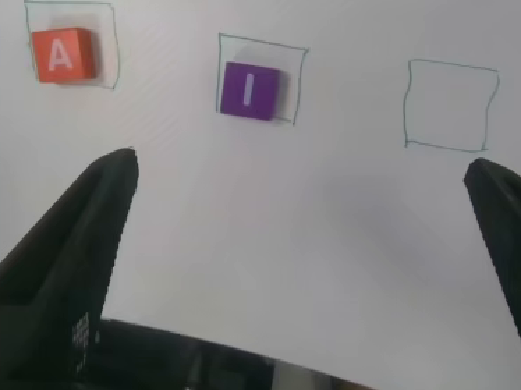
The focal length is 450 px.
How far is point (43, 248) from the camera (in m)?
0.088
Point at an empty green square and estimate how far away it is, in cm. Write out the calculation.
Position in the image: (452, 106)
Edge pixels: (403, 100), (488, 112)
Size in the image = sqrt((488 - 403)^2 + (112 - 100)^2) = 86 px
Physical size: about 4.9 cm
Distance from the camera = focal length * physical size / size in the image = 450 * 4.9 / 86 = 25.6 cm
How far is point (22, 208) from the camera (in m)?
0.308
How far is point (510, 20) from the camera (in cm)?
24.5
